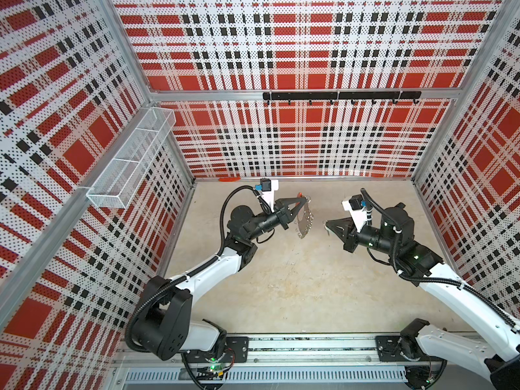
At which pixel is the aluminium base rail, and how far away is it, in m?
(284, 361), 0.738 m
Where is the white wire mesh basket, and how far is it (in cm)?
(129, 167), 75.8 cm
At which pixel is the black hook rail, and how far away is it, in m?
(288, 96), 0.909 m
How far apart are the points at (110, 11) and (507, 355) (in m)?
1.281
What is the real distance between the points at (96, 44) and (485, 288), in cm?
147.6
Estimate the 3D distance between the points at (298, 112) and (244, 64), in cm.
27.7
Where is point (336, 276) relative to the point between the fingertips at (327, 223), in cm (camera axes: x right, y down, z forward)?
6.4, 22.0, 20.7
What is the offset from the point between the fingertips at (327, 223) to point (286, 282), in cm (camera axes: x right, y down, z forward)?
-12.6, 24.1, 19.1
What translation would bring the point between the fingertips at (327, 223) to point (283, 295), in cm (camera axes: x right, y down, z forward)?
-13.5, 27.7, 16.0
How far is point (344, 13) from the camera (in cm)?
74.1
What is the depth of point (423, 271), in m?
0.506
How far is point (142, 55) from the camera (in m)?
0.831
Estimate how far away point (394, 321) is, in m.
0.810
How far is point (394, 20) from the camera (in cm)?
75.8
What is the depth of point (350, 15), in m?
0.742
